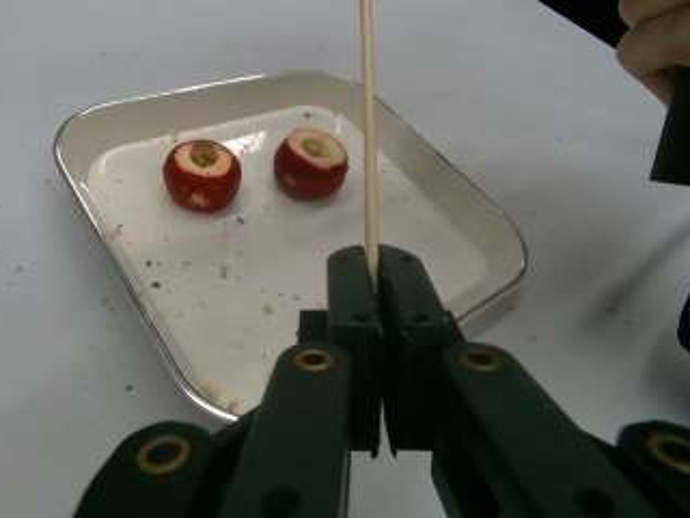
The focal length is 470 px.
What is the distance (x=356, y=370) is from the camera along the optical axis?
76 millimetres

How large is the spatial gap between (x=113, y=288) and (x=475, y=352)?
5.11 inches

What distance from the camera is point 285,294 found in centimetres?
16.8

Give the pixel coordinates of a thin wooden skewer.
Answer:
(369,132)

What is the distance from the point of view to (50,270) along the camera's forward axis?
0.153m

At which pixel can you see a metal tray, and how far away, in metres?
(479, 216), 0.212 metres

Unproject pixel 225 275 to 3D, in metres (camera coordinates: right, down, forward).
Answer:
(-0.043, 0.006, 0.167)

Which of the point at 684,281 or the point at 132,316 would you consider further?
the point at 684,281

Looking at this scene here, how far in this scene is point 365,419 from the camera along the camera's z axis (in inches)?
2.98

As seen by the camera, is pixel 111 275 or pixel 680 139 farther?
pixel 111 275

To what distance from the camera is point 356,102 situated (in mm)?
246

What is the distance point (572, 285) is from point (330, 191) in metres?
0.118

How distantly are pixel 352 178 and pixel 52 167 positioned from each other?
0.127 m

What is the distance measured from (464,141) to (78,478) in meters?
0.242

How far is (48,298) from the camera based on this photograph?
0.147 m

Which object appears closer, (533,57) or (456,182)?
(456,182)

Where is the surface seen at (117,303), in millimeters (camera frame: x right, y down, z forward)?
(-76, 15, 152)

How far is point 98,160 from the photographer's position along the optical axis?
18.5cm

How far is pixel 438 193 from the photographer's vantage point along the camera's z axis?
0.730 feet
